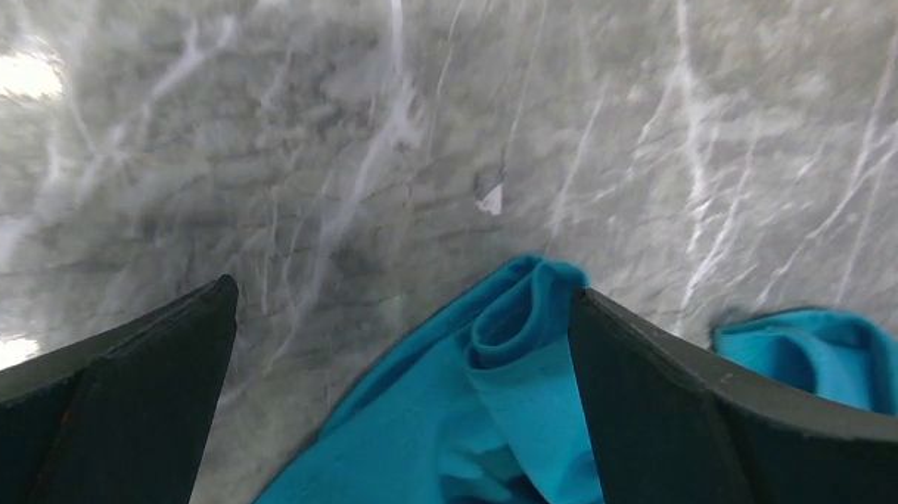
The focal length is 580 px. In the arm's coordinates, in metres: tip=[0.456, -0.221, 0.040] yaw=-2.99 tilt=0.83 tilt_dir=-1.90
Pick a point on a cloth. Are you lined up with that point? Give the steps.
Cloth: pixel (450, 467)
Where the gripper would land if lowered straight down: (368, 275)
Offset right in the picture ≈ 0.026 m
Offset up in the picture ≈ -0.065 m
Picture right, in the arm's axes = (cos(yaw), sin(yaw)) = (cos(-2.99), sin(-2.99)) = (-0.989, -0.151)
Picture up, in the arm's axes = (-sin(yaw), cos(yaw)) = (0.151, -0.989)
Move = offset right · picture right + offset up · picture up = 0.026 · (-0.989, -0.151) + (-0.065) · (0.151, -0.989) = (-0.036, 0.060) m
Target = tip + move = (0.456, -0.221) + (-0.036, 0.060) = (0.420, -0.161) m
Length of the move = √((-0.036)² + 0.060²) = 0.070 m
Lined up (within 0.02 m)? 0.070 ≥ 0.02, so no
